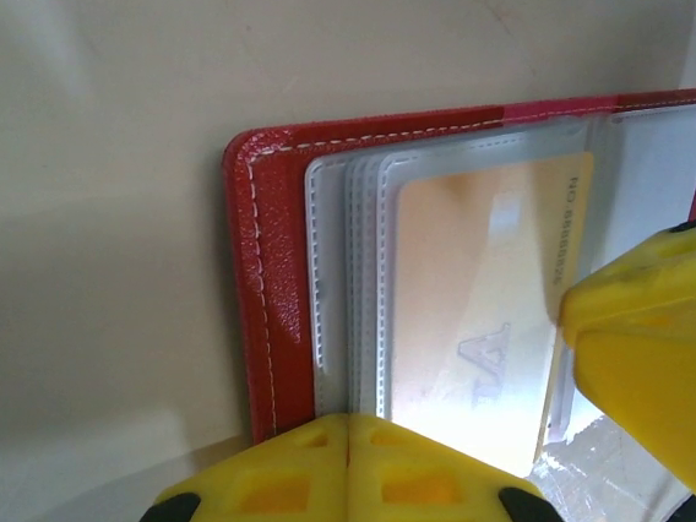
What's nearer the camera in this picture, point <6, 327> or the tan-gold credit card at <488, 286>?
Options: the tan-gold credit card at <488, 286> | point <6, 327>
point <6, 327>
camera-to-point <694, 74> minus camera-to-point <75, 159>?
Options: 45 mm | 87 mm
87 mm
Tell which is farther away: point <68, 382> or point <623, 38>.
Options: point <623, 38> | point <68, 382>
point <623, 38>
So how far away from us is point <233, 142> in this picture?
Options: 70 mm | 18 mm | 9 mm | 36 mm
70 mm
